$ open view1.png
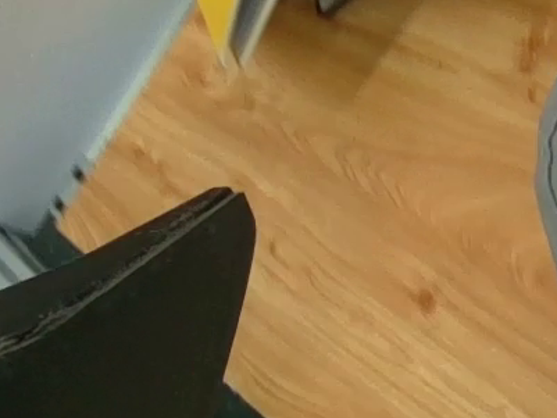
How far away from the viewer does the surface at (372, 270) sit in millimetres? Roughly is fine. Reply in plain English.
Around 581 mm.
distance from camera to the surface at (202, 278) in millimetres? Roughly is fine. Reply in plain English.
It's 138 mm away.
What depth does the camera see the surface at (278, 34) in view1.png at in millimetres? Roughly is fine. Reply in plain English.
Estimated at 703 mm.
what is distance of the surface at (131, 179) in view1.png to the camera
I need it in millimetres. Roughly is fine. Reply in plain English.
The camera is 757 mm from the surface at (131, 179) in view1.png.
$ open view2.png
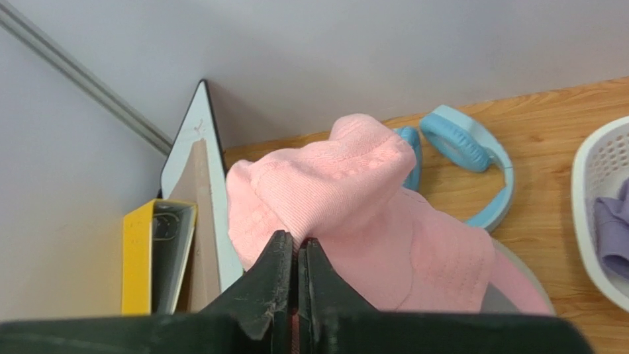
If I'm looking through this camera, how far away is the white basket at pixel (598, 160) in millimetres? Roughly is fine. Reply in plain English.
Close to 515 mm.
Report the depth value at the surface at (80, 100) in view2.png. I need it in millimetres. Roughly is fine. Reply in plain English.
I'd estimate 853 mm.
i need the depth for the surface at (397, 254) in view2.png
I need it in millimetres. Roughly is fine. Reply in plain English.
It's about 175 mm away.
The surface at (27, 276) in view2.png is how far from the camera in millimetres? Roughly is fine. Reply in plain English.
725 mm.
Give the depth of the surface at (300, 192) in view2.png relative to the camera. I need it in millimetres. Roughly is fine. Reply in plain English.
Somewhere near 149 mm.
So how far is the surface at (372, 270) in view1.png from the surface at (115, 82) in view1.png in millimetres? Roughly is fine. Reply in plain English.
Best guess: 364 mm.
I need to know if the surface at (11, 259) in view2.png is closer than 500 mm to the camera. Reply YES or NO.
NO
